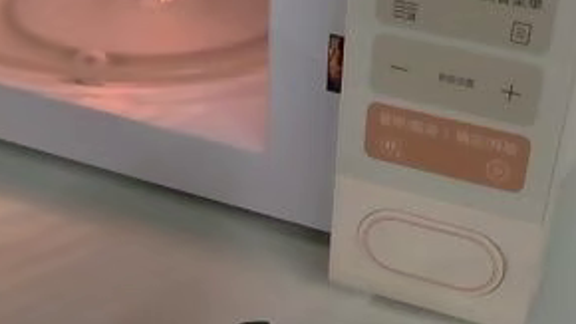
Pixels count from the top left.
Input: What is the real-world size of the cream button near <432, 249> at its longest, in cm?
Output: 5.7
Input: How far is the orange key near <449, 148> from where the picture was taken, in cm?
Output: 27.2
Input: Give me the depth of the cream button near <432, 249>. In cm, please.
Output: 29.2
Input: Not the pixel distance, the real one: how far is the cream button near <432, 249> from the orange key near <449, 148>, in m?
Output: 0.045
